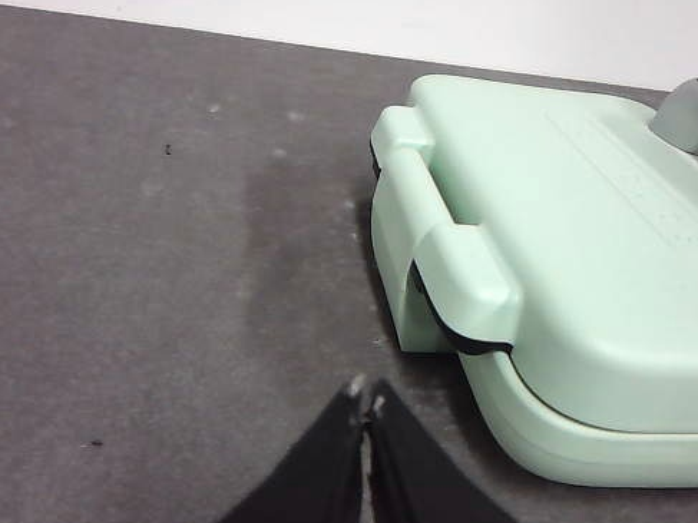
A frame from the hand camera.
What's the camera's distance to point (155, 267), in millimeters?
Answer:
334 mm
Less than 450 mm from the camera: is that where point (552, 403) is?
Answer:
Yes
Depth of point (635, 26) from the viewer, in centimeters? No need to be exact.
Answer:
73 cm
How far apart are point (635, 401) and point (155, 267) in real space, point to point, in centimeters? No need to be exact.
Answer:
23 cm
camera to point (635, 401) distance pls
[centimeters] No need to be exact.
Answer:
21 cm
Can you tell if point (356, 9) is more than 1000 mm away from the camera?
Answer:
No
